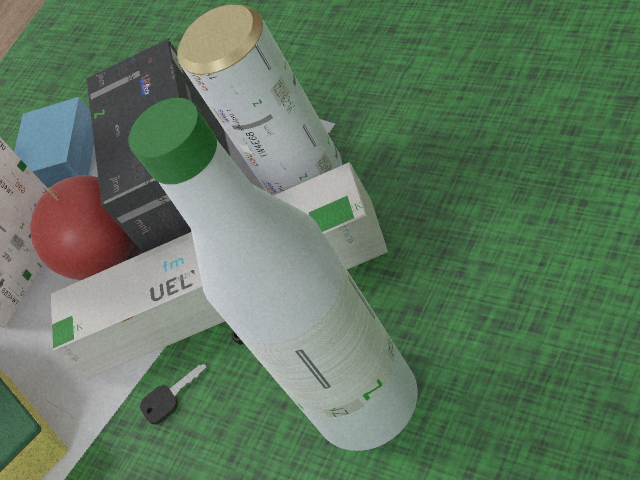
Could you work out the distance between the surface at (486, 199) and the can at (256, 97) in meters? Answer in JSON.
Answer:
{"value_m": 0.148}
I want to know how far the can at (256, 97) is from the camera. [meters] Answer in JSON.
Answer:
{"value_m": 0.603}
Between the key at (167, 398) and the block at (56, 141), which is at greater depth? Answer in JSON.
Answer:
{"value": "block"}
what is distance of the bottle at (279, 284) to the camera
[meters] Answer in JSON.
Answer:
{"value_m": 0.456}
